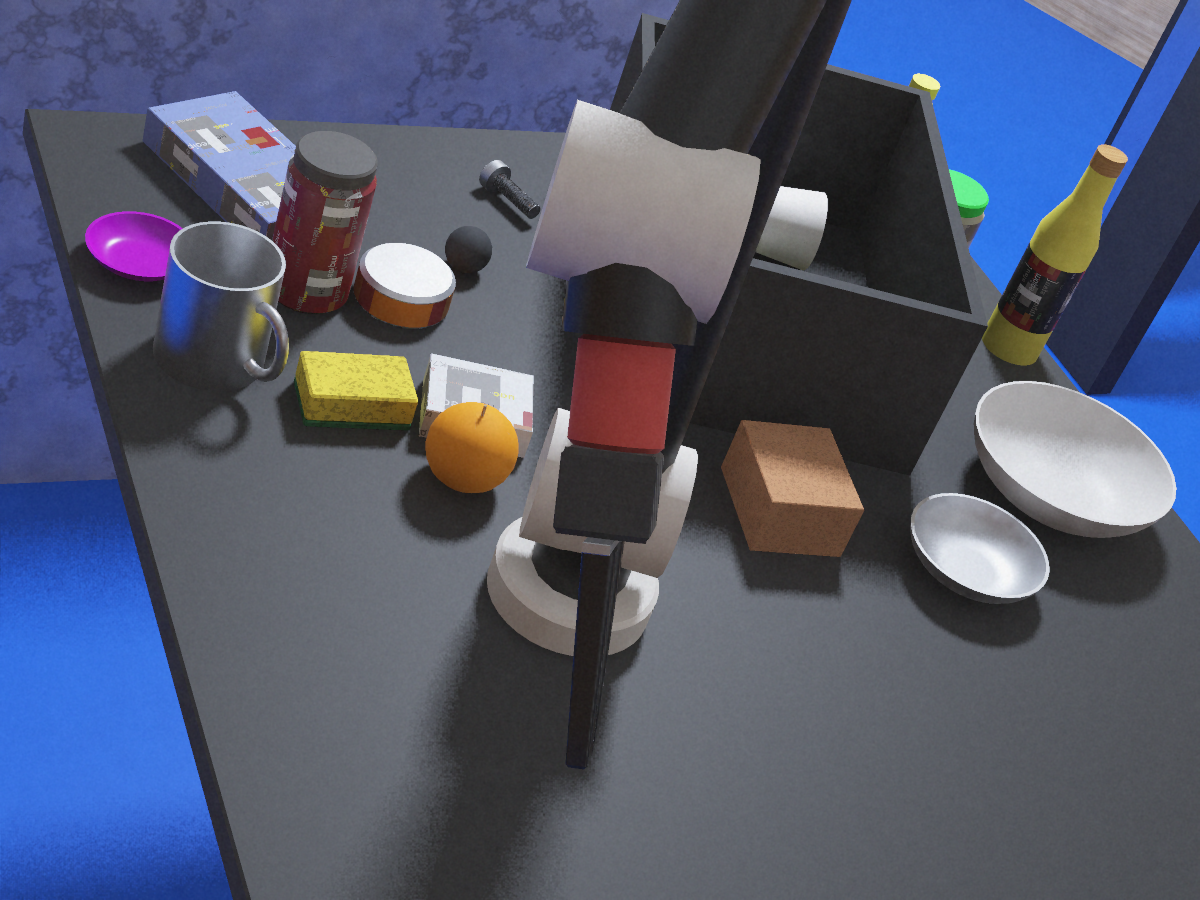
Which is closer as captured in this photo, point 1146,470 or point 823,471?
point 823,471

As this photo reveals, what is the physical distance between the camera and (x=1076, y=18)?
4597 millimetres

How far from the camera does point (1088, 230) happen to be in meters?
1.762

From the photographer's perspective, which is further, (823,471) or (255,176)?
(255,176)

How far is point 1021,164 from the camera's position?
3.966 meters

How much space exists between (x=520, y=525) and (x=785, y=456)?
274 millimetres

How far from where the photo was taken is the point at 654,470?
1.008 m

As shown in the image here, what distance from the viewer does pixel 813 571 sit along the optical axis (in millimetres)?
1523

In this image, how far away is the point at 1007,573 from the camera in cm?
158.6

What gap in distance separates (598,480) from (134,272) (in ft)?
2.264

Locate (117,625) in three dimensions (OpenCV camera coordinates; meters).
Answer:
(-0.593, 0.216, 2.298)

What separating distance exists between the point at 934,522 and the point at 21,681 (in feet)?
3.777

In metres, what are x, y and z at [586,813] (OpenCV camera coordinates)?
(-0.009, 0.245, 1.263)

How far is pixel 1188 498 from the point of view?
318.6 cm

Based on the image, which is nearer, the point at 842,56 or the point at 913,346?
the point at 913,346

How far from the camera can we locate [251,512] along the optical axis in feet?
4.558

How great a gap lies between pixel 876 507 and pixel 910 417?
0.084 metres
